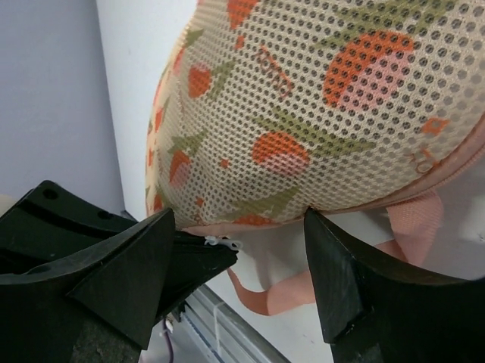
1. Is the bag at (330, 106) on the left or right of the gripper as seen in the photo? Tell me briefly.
Right.
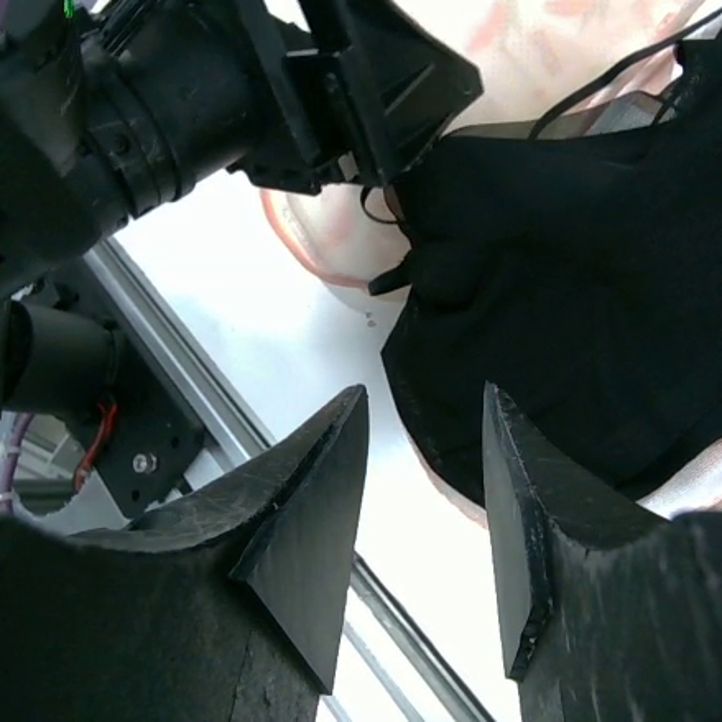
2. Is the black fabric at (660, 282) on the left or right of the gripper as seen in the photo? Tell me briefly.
Right.
